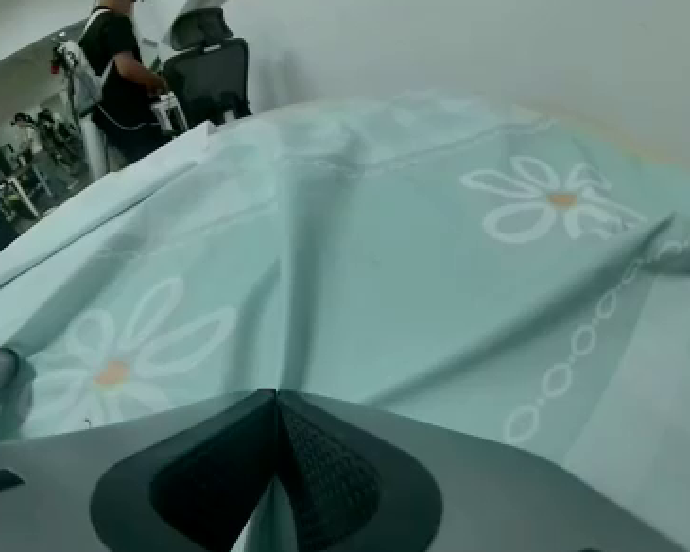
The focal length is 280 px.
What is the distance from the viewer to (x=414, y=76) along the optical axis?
2.850ft

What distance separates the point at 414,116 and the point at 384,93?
0.827m

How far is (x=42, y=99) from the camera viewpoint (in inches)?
90.07

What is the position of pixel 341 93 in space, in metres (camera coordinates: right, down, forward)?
(0.009, -0.833, 1.170)

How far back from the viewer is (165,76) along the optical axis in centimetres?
101.8

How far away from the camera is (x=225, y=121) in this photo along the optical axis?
55.09 inches

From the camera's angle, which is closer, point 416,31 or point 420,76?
point 416,31

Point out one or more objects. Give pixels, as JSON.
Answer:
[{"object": "tablecloth", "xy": [441, 237]}]

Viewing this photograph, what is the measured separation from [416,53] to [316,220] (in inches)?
38.16

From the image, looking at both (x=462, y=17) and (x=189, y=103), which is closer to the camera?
(x=462, y=17)

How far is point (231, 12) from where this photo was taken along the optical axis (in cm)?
134.2

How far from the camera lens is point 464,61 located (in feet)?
2.350

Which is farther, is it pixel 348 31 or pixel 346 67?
pixel 346 67

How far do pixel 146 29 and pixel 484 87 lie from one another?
415.2cm

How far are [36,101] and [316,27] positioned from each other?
4.770 meters

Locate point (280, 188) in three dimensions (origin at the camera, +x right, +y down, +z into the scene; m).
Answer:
(-0.057, -0.080, 0.245)

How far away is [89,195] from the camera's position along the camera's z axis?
1.184 ft

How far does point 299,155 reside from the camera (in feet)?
0.885
